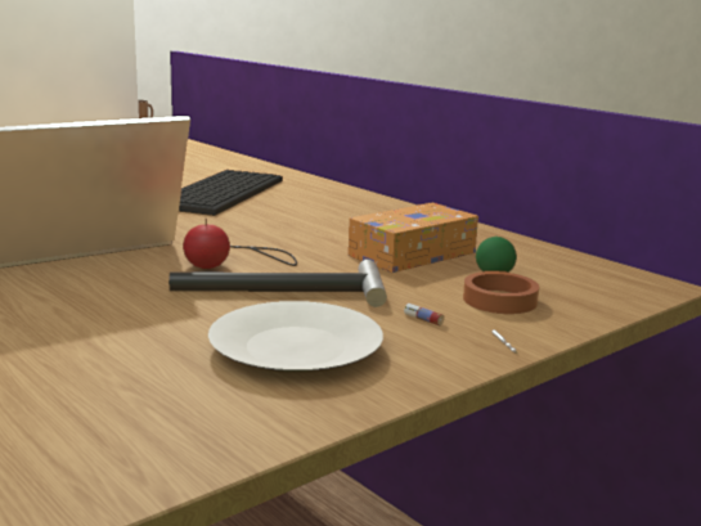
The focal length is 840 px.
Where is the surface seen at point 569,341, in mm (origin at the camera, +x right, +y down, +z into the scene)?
(250, 90, 971)

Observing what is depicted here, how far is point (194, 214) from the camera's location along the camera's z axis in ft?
4.772

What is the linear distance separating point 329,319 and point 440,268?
0.934ft

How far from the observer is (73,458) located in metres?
0.697

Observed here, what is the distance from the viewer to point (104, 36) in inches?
88.51

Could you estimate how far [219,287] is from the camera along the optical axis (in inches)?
42.35

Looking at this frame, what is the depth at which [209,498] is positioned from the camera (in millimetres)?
657

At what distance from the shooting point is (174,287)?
1071 mm

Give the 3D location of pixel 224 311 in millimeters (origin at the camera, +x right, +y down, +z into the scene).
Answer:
(-153, 59, 1022)

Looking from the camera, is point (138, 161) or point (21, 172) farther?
point (138, 161)

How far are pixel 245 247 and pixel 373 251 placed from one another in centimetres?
20.3

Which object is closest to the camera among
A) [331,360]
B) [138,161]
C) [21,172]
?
[331,360]

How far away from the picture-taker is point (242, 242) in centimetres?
130.2

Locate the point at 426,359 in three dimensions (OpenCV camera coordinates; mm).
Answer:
(82, 104, 910)

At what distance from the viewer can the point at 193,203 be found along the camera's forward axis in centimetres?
146.3

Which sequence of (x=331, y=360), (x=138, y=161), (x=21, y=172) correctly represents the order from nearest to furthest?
(x=331, y=360), (x=21, y=172), (x=138, y=161)

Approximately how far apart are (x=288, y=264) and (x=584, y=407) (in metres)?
0.648

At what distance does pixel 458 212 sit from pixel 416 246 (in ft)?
0.400

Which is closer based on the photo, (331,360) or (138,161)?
(331,360)

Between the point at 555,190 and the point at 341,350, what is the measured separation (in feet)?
2.327

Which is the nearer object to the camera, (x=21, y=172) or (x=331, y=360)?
(x=331, y=360)

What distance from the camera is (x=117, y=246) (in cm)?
122.8

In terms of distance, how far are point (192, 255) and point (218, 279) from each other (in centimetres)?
9.3
